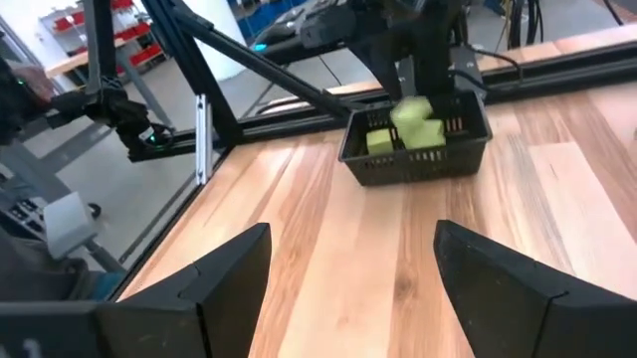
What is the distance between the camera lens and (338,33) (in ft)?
0.838

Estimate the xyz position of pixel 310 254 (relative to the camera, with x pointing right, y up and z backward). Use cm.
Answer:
(-1.4, -7.3, -32.6)

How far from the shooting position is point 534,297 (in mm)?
62

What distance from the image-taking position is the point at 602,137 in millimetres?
324

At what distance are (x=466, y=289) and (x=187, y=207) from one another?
459mm

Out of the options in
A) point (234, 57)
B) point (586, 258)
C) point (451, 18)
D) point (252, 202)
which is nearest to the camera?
point (586, 258)

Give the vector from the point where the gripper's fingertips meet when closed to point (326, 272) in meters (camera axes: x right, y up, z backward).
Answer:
(-0.007, -0.067, -0.192)

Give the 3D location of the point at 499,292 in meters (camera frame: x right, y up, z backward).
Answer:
(0.040, -0.025, -0.073)

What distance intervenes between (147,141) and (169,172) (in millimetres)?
1915

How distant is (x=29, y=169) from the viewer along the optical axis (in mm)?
2084

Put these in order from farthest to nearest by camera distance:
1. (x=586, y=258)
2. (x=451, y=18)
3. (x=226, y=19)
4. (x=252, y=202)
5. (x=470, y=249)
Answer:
(x=226, y=19)
(x=252, y=202)
(x=451, y=18)
(x=586, y=258)
(x=470, y=249)

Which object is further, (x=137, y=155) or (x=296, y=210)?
(x=137, y=155)

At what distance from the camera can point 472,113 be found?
1.220 ft

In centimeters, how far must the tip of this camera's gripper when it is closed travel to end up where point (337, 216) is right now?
25.0

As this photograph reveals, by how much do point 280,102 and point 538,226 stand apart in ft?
1.677

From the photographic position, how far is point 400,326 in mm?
240

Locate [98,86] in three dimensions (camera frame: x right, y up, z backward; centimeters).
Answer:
(-41.2, 17.5, -58.3)

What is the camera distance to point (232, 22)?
11.224 feet

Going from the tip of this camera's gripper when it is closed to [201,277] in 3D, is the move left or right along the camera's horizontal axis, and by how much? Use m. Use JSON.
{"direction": "left", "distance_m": 0.036}

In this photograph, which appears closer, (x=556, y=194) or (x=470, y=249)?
(x=470, y=249)

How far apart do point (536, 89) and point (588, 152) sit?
13.5 centimetres

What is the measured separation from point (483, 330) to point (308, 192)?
0.339m

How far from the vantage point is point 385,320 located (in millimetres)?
247

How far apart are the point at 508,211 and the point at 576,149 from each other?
11.2 centimetres

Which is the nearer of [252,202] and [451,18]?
[451,18]

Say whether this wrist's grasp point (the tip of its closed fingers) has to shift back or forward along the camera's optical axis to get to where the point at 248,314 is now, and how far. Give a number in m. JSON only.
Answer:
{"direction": "back", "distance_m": 0.025}

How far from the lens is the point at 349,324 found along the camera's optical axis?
0.253 m
